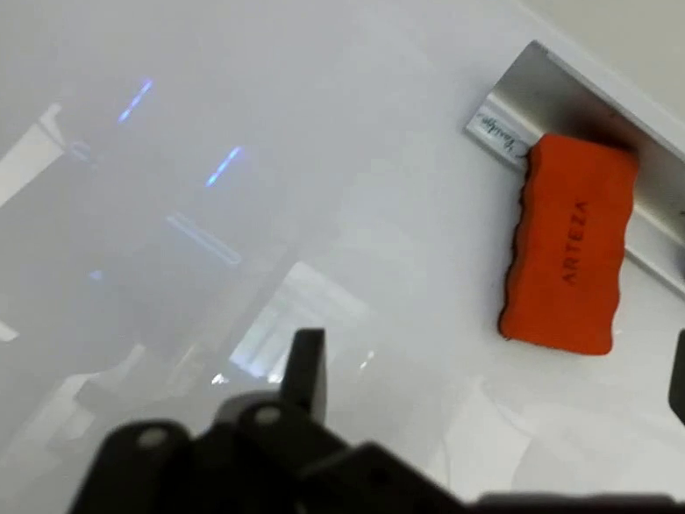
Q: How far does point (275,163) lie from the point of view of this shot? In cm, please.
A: 34.9 cm
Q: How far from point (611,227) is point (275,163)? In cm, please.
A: 17.9 cm
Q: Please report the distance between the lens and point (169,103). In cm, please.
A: 34.9 cm
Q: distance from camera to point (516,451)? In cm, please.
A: 33.6 cm
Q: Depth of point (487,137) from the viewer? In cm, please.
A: 35.4 cm
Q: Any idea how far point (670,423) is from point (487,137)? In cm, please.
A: 19.0 cm
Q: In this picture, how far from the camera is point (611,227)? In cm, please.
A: 32.6 cm
